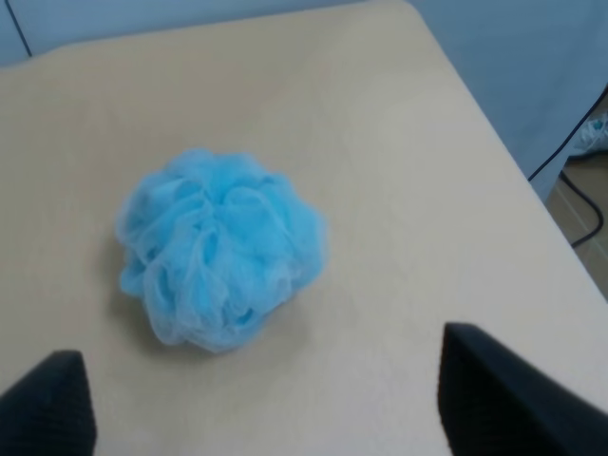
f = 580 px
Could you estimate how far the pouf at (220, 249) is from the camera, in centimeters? 35 cm
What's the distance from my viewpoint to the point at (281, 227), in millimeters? 369 mm
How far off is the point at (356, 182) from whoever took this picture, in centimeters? 51 cm
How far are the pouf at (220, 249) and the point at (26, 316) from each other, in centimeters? 18 cm
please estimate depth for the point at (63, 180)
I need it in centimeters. 51 cm
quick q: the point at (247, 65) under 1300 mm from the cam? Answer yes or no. yes
